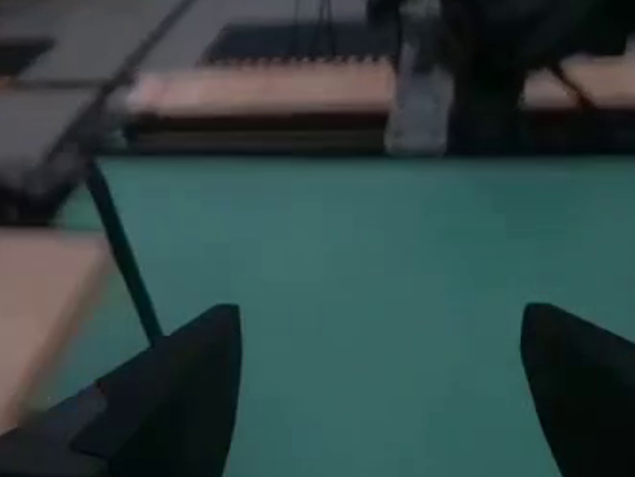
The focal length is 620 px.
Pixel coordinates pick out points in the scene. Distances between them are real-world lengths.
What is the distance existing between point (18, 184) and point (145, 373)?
521mm

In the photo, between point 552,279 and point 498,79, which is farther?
point 498,79

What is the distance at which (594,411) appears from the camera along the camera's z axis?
82mm

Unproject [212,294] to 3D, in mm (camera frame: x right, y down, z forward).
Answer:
(-74, 40, 441)

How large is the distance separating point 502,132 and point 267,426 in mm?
301

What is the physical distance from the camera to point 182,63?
271.1 cm

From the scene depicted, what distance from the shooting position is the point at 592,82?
58.0 centimetres

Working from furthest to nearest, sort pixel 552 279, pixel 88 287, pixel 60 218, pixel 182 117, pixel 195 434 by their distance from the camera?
1. pixel 182 117
2. pixel 60 218
3. pixel 552 279
4. pixel 88 287
5. pixel 195 434

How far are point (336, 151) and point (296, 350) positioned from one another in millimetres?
209

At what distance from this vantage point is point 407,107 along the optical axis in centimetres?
55.4

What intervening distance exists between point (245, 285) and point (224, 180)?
0.134 metres

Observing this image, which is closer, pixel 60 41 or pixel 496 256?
pixel 496 256

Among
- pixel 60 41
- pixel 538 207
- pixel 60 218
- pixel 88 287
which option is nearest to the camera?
pixel 88 287

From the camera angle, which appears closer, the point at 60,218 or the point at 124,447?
the point at 124,447

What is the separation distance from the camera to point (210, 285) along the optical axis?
0.448 metres

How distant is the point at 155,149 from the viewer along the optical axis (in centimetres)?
58.1

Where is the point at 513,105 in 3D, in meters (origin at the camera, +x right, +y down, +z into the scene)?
(0.160, -0.108, 0.498)

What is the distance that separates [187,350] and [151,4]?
140.17 inches

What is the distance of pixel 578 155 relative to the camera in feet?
1.608

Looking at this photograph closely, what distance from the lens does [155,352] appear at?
87mm

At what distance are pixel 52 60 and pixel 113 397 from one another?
3235 millimetres

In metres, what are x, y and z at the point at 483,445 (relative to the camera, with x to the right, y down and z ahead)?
(0.089, 0.110, 0.329)

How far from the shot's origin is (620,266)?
0.404 m
